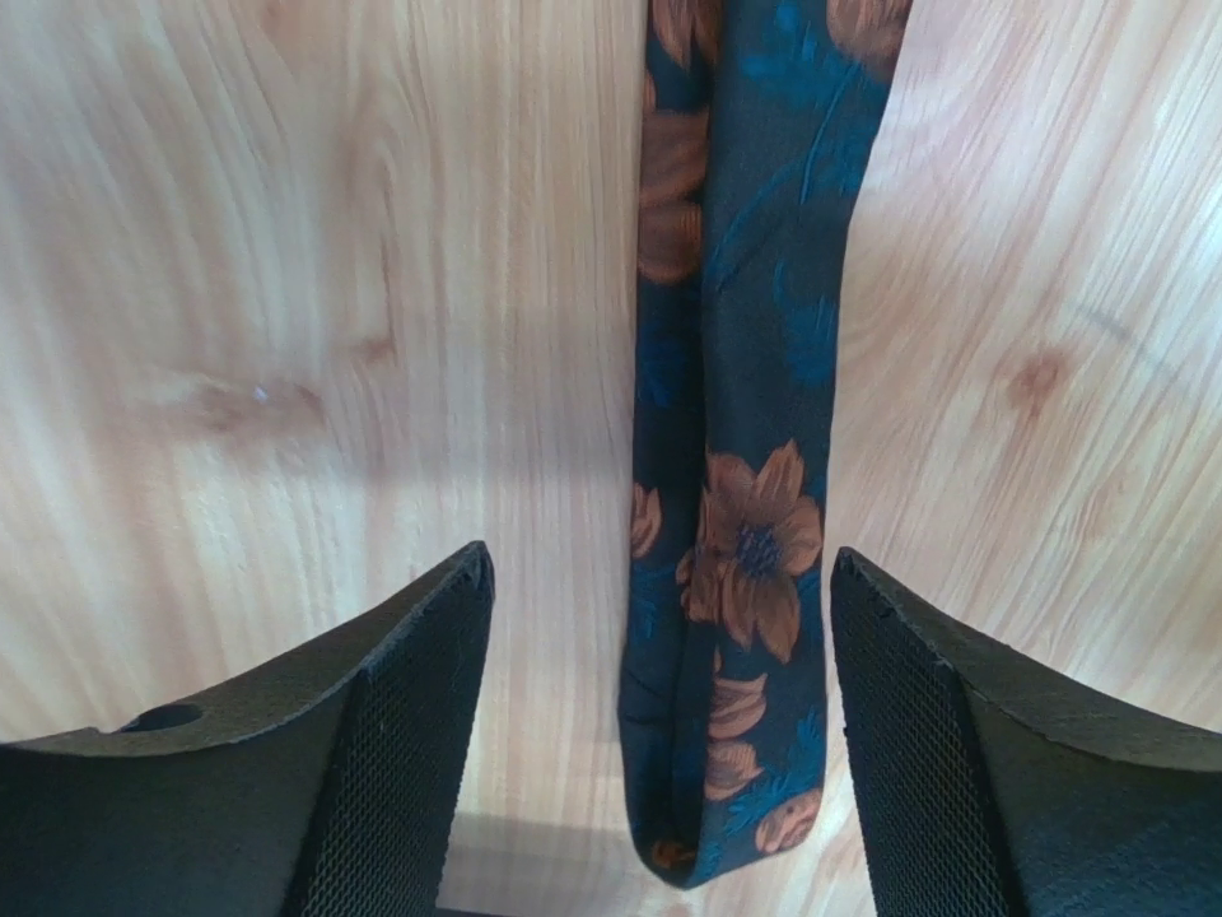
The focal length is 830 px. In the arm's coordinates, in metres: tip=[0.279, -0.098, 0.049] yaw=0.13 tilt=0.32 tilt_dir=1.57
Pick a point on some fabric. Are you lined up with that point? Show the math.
Fabric: pixel (770, 68)
Spot straight below the gripper: (656, 457)
Gap right in the picture ≈ 0.019 m
Gap up in the picture ≈ 0.079 m
Picture right, in the arm's axes = (cos(yaw), sin(yaw)) = (cos(0.13), sin(0.13)) = (0.992, 0.130)
Picture up, in the arm's axes = (-sin(yaw), cos(yaw)) = (-0.130, 0.992)
Move = gap right · picture right + gap up · picture up = 0.019 · (0.992, 0.130) + 0.079 · (-0.130, 0.992) = (0.009, 0.081) m
Goal = tip + move = (0.279, -0.098) + (0.009, 0.081) = (0.288, -0.017) m
Length of the move = √(0.009² + 0.081²) = 0.081 m
Lined up (within 0.02 m)? 0.081 ≥ 0.02, so no
